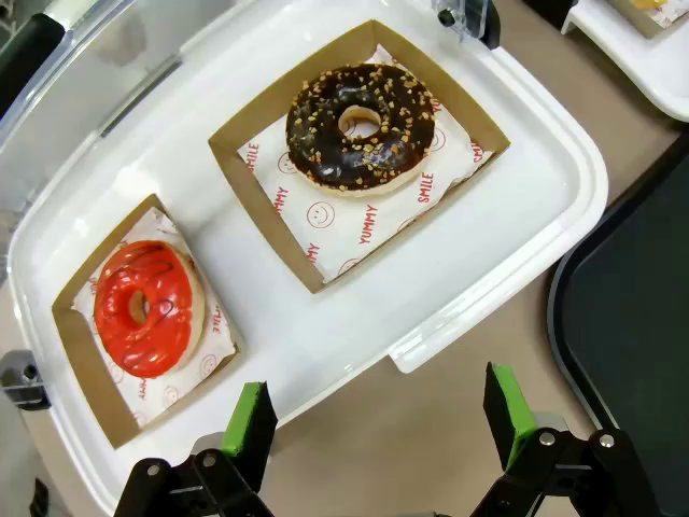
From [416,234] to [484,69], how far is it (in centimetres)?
12.2

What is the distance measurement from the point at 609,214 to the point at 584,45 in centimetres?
14.5

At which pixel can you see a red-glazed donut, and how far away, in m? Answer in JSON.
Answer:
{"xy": [145, 307], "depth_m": 0.248}

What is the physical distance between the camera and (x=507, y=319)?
0.732 feet

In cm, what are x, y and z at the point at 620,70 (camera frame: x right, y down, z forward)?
(21.7, -15.2, 22.4)

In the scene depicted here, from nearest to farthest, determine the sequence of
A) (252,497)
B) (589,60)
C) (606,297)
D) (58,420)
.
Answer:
1. (252,497)
2. (606,297)
3. (589,60)
4. (58,420)

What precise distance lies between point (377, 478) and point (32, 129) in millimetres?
368

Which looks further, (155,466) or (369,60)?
(369,60)

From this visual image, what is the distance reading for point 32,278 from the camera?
0.995ft

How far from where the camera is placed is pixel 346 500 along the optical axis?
227 millimetres

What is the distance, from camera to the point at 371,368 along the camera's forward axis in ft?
0.78

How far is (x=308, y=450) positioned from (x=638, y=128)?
0.33 m

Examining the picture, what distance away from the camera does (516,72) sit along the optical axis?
21.6 centimetres

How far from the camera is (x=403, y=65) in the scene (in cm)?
24.2

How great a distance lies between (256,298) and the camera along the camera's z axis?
252 millimetres

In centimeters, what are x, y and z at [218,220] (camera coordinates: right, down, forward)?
(-9.0, -3.1, 26.7)

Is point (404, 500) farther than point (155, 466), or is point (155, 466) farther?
point (404, 500)

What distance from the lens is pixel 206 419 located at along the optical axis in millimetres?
245
